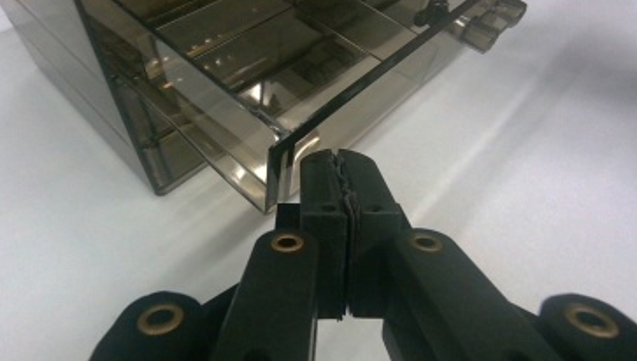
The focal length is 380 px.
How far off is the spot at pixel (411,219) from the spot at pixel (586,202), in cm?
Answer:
10
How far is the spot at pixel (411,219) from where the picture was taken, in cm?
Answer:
19
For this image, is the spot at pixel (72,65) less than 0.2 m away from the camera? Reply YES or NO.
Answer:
YES.
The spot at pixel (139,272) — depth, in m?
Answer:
0.16
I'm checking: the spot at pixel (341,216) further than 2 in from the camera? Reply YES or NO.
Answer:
YES.
